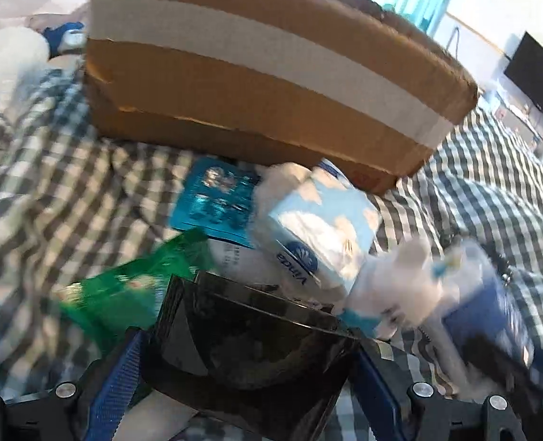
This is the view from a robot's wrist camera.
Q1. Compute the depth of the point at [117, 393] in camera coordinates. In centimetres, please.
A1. The depth is 6.6 cm.

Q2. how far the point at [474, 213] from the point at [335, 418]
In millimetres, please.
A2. Just about 253 mm.

